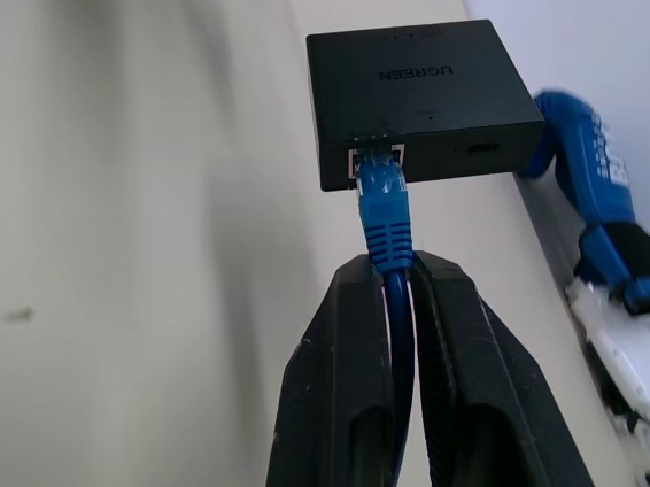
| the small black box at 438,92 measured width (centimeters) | 5.2 |
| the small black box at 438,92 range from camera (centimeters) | 10.9 |
